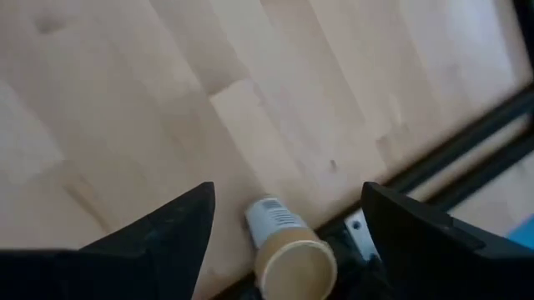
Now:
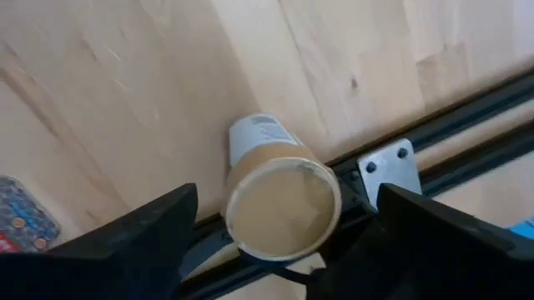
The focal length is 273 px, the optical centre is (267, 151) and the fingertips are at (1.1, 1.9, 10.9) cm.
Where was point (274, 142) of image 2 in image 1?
[286, 227]
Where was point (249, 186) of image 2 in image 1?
[274, 264]
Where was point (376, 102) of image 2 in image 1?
[351, 174]
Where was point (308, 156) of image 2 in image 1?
[310, 237]
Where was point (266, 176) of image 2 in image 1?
[285, 254]
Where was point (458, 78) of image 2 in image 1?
[408, 146]
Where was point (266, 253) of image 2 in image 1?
out of view
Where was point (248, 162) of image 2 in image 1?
[271, 246]
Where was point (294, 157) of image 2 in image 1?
[302, 241]
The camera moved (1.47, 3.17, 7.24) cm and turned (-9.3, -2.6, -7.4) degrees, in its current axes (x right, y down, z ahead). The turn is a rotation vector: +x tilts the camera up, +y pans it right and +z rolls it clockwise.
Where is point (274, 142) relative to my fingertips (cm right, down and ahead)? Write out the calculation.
Same point in image 1: (286, 227)
Lens distortion: small
With the camera's turn undone = (286, 227) rotated by (9.3, 2.6, 7.4) degrees = (291, 184)
Parallax in y = 184 - 142 = 42 px
Pixels from centre = 184 - 151 = 33 px
Depth = (focal length * move down - pixels from centre * move ahead) / parallax = (273 * 3.17 - 33 * 7.24) / 42 = (865.41 - 238.92) / 42 = 626.49 / 42 = 14.9 cm
Right of the camera = (x - centre x) * depth / focal length = (274 - 267) * 14.9 / 273 = 0.4 cm
Down from the camera = (y - centre y) * depth / focal length = (142 - 151) * 14.9 / 273 = -0.5 cm
From the fingertips = (right, down, depth) - fingertips = (0.4, -0.5, 14.9) - (1.1, 1.9, 10.9) = (-0.7, -2.4, 4.0) cm
Between the fingers? no
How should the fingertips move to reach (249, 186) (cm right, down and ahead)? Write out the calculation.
Same point in image 1: (274, 264)
Lens distortion: small
With the camera's turn undone = (274, 264) rotated by (9.3, 2.6, 7.4) degrees = (275, 216)
Parallax in y = 216 - 186 = 30 px
Pixels from centre = 216 - 151 = 65 px
Depth = (focal length * move down - pixels from centre * move ahead) / parallax = (273 * 3.17 - 65 * 7.24) / 30 = (865.41 - 470.6) / 30 = 394.81 / 30 = 13.2 cm
Right of the camera = (x - centre x) * depth / focal length = (249 - 267) * 13.2 / 273 = -0.9 cm
Down from the camera = (y - centre y) * depth / focal length = (186 - 151) * 13.2 / 273 = 1.7 cm
From the fingertips = (right, down, depth) - fingertips = (-0.9, 1.7, 13.2) - (1.1, 1.9, 10.9) = (-2.0, -0.2, 2.3) cm
Between the fingers? no
